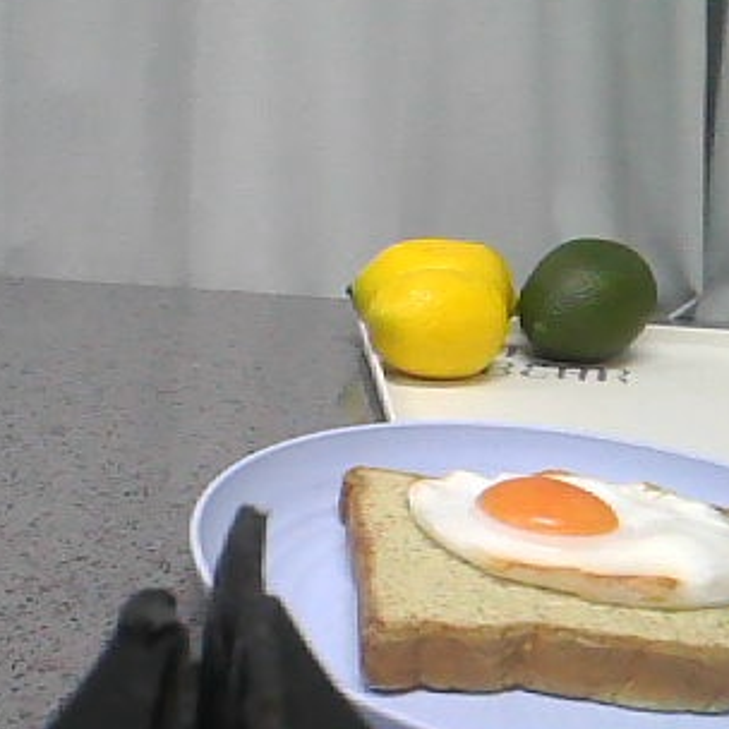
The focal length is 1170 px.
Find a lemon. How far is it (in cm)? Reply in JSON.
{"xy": [437, 324], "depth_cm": 57.6}
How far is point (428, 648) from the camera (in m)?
0.306
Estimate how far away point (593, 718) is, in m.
0.308
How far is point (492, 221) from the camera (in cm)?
77.5
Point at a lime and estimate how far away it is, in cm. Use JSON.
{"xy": [591, 293], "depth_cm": 62.0}
